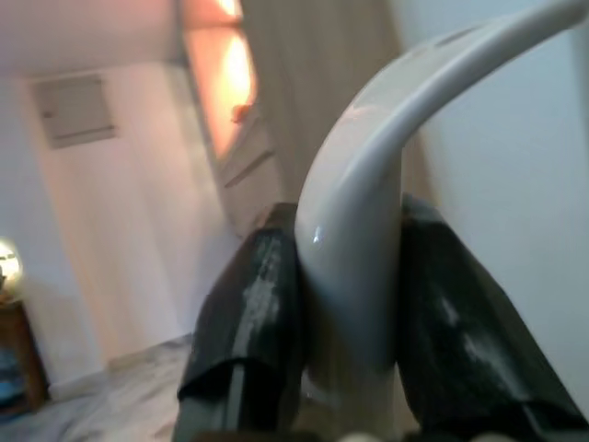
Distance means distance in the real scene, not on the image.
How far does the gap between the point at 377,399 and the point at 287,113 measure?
93.7cm

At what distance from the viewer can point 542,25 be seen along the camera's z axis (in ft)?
0.296

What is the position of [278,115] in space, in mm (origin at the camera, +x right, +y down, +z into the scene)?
(-44, -254, 958)

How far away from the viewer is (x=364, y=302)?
6.6 centimetres

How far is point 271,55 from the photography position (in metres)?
0.945

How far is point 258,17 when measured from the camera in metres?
0.936

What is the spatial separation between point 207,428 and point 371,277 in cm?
5.8

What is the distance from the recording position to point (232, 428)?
95mm

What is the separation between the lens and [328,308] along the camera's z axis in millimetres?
67

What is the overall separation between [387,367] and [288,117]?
3.070ft

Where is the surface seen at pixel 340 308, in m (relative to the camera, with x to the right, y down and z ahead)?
(0.008, 0.017, 0.067)

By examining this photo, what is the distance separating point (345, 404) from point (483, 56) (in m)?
0.082

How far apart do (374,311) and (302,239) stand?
0.059 ft

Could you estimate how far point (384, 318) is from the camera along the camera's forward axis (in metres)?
0.067

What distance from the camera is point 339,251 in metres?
0.062

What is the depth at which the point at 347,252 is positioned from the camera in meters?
0.062

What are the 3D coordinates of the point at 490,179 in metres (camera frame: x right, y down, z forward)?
(0.455, -0.083, 0.869)
